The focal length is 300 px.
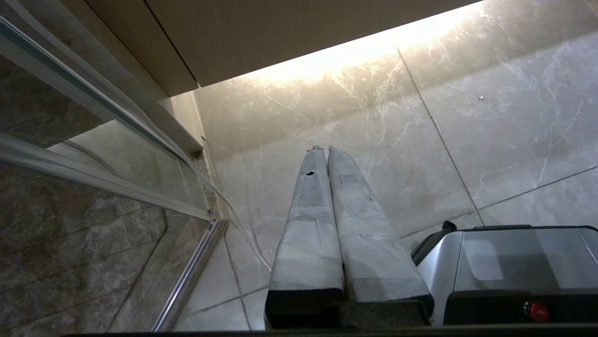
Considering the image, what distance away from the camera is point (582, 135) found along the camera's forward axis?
755 millimetres

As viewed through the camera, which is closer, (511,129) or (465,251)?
(465,251)

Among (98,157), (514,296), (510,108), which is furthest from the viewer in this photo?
(510,108)

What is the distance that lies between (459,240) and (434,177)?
0.302m

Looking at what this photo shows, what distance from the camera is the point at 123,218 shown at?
27.22 inches

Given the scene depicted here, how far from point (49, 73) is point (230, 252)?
1.665 feet

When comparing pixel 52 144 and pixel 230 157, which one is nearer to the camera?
pixel 52 144

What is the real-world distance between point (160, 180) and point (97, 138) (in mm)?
136

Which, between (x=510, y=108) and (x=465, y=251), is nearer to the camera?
(x=465, y=251)

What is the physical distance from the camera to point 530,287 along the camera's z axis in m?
0.448

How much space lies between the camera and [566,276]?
45.2 centimetres

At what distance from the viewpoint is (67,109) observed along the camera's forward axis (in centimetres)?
29.4

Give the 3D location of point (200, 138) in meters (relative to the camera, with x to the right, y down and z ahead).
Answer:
(-0.235, -0.087, 0.710)

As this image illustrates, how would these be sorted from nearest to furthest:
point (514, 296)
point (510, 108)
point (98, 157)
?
point (98, 157), point (514, 296), point (510, 108)

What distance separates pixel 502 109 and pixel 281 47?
61.5 cm

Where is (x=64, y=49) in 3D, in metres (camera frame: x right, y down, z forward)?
(-0.242, -0.130, 0.306)

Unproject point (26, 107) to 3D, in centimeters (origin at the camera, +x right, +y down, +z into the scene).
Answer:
(-22.2, -5.6, 24.3)

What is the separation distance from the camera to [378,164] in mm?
746

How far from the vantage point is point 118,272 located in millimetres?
658

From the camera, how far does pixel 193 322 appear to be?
662 millimetres

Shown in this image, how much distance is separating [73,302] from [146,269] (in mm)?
168

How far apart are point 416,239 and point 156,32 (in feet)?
2.127

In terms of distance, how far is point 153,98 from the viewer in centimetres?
46.3
